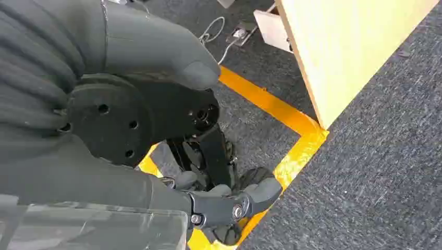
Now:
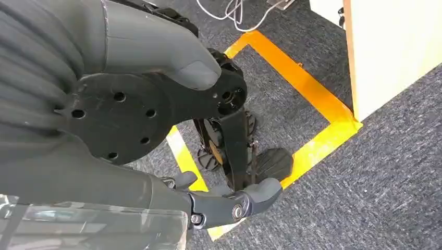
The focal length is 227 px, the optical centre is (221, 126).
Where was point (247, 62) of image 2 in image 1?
[216, 94]
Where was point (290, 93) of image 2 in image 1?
[260, 115]
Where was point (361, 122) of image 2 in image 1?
[327, 130]
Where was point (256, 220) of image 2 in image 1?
[250, 244]
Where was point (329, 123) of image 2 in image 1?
[300, 136]
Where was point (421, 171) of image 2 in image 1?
[387, 163]
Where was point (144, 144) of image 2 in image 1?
[129, 156]
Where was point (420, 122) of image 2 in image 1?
[375, 121]
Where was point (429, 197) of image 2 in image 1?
[400, 185]
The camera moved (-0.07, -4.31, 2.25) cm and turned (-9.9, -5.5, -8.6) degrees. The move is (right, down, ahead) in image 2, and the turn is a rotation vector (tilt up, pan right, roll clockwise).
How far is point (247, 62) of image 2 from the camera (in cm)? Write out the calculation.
Match in image 1: (216, 94)
Lens distortion: small
Corrected for the turn = (216, 94) rotated by (9.9, 5.5, 8.6) degrees = (246, 54)
Parallax in y = 54 - 62 = -8 px, too small to triangulate
Estimated depth: about 102.5 cm
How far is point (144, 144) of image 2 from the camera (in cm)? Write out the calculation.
Match in image 1: (129, 156)
Lens distortion: small
Corrected for the turn = (129, 156) rotated by (9.9, 5.5, 8.6) degrees = (153, 104)
Parallax in y = 104 - 144 = -40 px
Pixels from centre = 104 - 126 = -22 px
Depth = (focal length * move down - pixels from centre * move ahead) / parallax = (227 * (-4.31) - (-22) * 2.25) / (-40) = (-978.37 - (-49.5)) / (-40) = -928.87 / (-40) = 23.2 cm
